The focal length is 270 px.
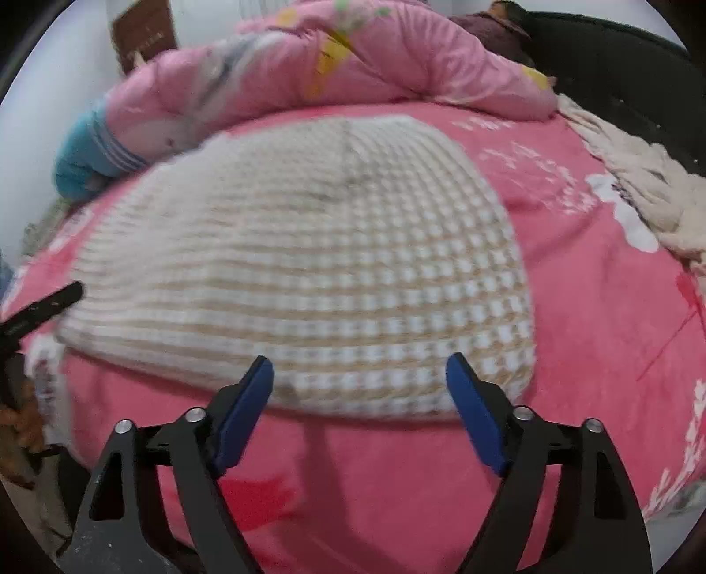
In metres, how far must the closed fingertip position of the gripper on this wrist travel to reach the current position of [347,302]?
0.041

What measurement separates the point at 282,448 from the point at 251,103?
71.2 cm

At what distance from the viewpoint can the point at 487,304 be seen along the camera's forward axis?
0.143 metres

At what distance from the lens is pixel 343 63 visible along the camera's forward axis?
17.47 inches

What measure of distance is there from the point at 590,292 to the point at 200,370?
28.7 cm

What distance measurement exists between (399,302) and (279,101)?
0.645m

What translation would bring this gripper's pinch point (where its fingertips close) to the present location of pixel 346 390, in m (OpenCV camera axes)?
(-0.008, 0.013, 0.002)

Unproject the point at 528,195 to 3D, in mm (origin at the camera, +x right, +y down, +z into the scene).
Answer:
(189, -109, 252)

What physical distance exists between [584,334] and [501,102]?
1.763 feet

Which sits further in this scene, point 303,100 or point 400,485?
point 303,100

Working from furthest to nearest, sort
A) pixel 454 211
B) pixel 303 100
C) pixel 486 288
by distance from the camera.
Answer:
pixel 303 100
pixel 454 211
pixel 486 288

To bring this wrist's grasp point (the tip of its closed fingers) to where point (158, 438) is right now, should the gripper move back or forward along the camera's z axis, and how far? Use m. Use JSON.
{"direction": "back", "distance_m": 0.070}

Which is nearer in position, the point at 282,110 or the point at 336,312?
the point at 336,312

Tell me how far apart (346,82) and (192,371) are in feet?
2.057

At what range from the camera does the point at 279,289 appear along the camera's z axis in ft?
0.519

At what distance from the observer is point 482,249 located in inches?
6.27

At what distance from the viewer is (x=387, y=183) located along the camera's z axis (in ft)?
0.681

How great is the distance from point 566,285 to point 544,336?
57mm

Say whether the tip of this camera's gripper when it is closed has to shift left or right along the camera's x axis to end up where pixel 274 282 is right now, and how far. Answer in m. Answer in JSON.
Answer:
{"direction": "left", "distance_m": 0.053}

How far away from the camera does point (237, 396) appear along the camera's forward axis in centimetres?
8.4

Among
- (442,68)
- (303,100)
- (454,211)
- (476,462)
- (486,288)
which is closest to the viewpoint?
(476,462)

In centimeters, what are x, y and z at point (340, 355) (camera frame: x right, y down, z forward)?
(-1.0, 3.3, 14.0)

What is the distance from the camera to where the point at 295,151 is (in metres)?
0.235

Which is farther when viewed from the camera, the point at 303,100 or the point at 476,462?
the point at 303,100

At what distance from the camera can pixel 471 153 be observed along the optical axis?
1.002 feet

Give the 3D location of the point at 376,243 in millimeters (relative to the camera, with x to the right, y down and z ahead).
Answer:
(10, -31, 175)

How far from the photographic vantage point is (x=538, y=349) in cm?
14.8
